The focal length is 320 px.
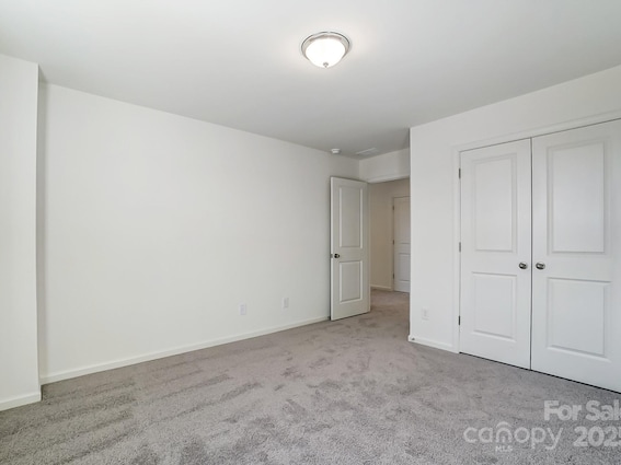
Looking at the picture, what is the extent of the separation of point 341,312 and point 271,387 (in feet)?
7.80

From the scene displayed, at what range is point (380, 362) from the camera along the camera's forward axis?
10.1 feet

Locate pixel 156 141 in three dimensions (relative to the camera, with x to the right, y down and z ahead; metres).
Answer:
(-1.55, -0.91, 3.23)

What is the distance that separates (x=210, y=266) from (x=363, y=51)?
2.58m

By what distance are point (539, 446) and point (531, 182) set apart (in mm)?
2086

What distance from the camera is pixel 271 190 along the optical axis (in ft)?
13.7

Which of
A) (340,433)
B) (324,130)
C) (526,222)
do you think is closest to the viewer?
(340,433)

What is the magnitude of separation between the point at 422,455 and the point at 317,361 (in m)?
1.46

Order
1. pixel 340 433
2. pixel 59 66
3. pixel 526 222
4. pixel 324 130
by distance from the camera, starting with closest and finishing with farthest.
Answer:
pixel 340 433, pixel 59 66, pixel 526 222, pixel 324 130

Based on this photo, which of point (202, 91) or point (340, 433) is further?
point (202, 91)

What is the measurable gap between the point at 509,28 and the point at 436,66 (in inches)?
20.1

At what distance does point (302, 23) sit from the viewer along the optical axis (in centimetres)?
193

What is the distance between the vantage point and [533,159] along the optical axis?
2.90m

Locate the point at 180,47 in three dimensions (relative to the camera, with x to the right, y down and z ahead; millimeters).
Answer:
(-876, -1243, 2171)

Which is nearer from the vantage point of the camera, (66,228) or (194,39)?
(194,39)

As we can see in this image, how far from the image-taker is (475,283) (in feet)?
10.8

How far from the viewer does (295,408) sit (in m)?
2.25

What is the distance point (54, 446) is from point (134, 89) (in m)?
2.63

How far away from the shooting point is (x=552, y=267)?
2815 millimetres

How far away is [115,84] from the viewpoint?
269 centimetres

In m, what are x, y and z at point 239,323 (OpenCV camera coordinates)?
(-0.84, 1.08, 3.83)

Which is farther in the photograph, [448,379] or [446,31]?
[448,379]

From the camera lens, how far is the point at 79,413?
2.19 meters
